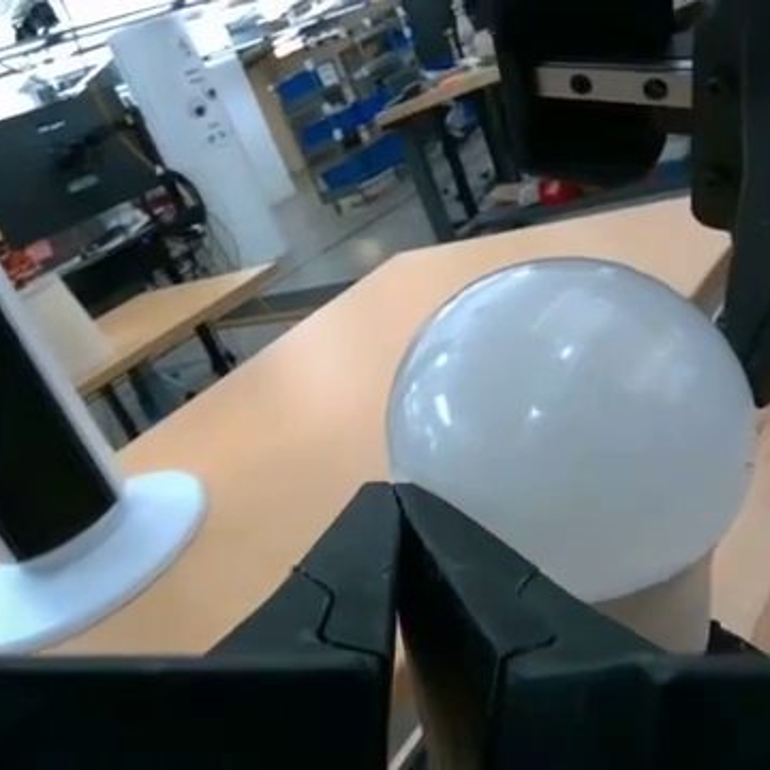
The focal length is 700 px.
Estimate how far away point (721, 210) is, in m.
0.171
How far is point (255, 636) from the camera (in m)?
0.060
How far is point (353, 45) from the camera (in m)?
5.306
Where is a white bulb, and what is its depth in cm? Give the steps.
Pixel: (572, 407)
Edges: (433, 319), (735, 515)
Size in the image = √((735 − 433)² + (515 − 319)²) = 360 px
Real size ≈ 5.8 cm
Depth = focal length × real size ÷ size in the image = 700 × 5.8 ÷ 360 = 11.3 cm
